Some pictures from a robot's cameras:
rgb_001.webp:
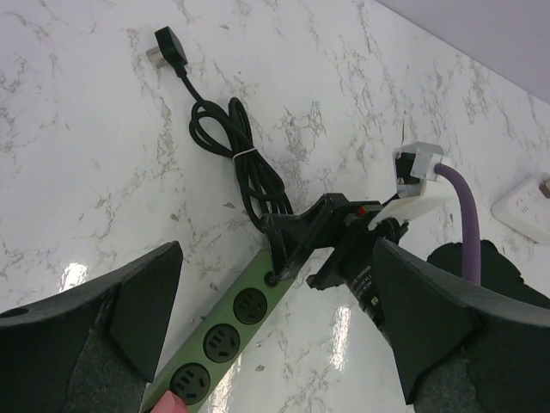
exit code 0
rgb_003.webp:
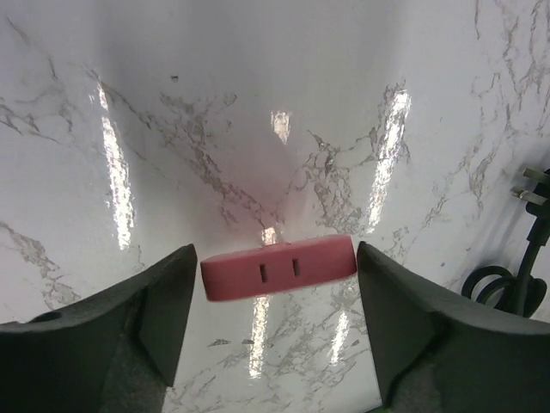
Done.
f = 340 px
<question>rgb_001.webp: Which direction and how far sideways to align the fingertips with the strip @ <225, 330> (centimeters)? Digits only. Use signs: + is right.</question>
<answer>-5.2</answer>
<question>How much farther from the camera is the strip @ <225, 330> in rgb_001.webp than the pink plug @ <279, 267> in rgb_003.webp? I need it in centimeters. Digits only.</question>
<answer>20.0</answer>
